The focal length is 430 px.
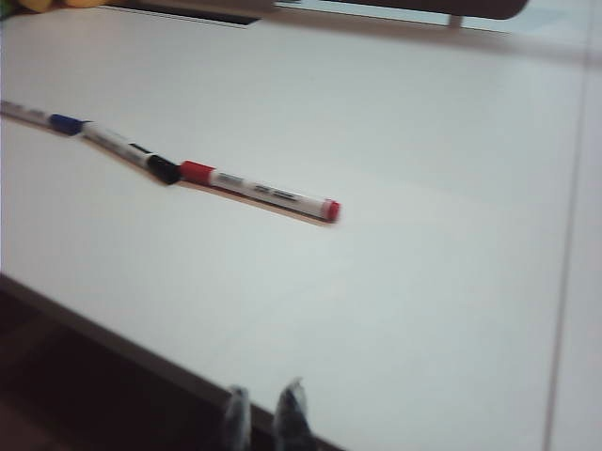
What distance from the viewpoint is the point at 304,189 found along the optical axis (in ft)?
1.16

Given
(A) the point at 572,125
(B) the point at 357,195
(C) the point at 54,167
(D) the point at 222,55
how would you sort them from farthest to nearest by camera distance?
(D) the point at 222,55, (A) the point at 572,125, (C) the point at 54,167, (B) the point at 357,195

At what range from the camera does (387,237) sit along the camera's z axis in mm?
307

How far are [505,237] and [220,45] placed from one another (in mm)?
524

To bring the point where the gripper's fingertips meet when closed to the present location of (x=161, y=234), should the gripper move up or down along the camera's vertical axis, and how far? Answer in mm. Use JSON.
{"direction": "up", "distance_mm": 30}

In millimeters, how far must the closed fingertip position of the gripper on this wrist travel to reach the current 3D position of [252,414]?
130

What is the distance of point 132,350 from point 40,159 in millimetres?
249

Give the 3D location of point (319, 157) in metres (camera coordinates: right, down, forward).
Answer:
(0.012, -0.062, 0.394)

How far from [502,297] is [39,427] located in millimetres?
968

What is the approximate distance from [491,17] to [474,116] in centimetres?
32.9

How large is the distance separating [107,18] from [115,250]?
0.67 meters

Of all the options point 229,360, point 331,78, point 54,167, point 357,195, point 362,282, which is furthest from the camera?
point 331,78

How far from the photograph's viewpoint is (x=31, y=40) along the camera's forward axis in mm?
683

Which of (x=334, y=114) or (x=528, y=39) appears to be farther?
(x=528, y=39)

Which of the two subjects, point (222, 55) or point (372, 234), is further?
point (222, 55)

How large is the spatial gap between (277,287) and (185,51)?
49.7 cm

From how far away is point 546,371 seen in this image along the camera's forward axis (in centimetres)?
22.3

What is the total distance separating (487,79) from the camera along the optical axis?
0.54 m

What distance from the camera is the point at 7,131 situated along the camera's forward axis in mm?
440

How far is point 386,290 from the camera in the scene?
0.874 ft

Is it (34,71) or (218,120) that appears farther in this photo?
(34,71)

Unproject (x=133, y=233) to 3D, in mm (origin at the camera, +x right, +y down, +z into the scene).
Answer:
(-126, 7, 311)

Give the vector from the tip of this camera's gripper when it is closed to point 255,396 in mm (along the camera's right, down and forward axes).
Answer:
(-16, 49, 117)

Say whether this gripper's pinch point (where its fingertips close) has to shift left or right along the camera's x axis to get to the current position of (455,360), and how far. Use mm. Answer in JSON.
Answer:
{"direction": "right", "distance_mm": 88}

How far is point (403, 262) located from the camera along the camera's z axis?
286mm

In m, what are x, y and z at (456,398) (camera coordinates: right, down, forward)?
(0.074, 0.086, 0.212)

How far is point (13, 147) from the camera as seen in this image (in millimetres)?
411
